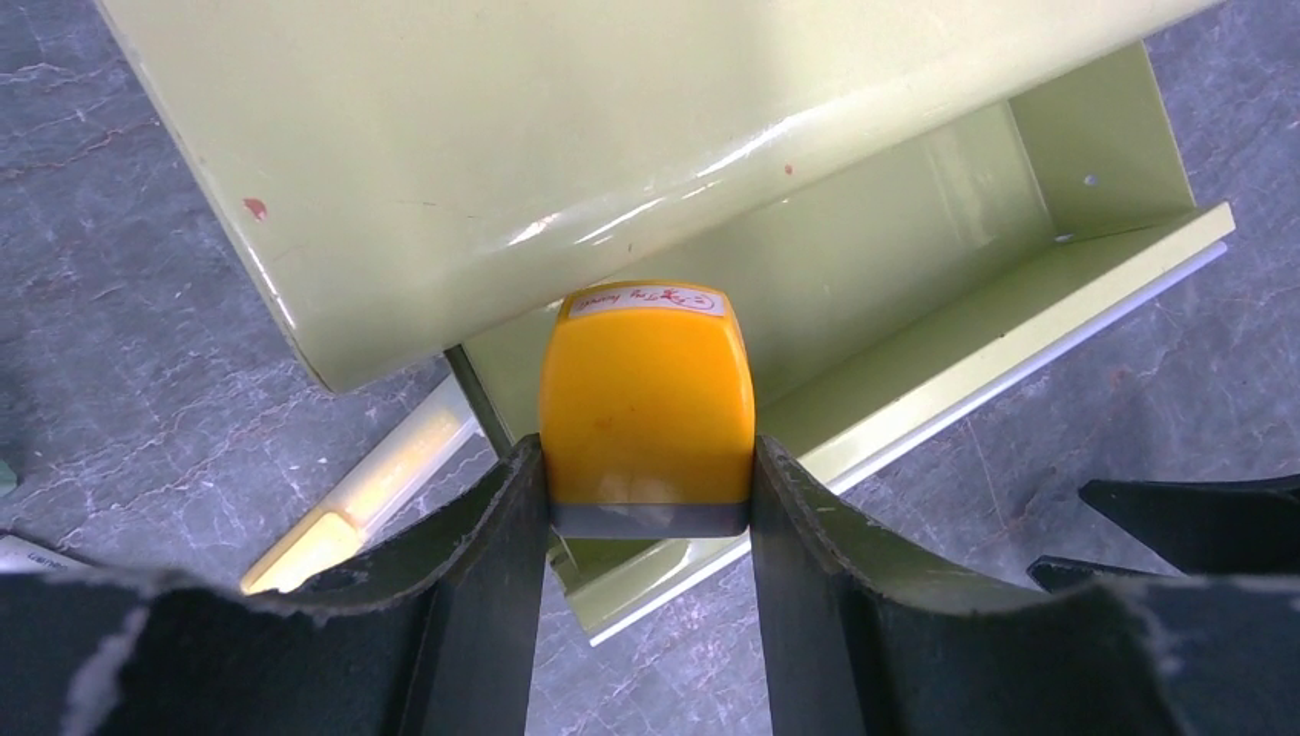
For the open drawer at column 860, row 307 to get to the yellow block at column 647, row 407, it must be dragged across the image to the left.
Against the open drawer at column 860, row 307, in depth from the camera, the yellow block at column 647, row 407 is closer.
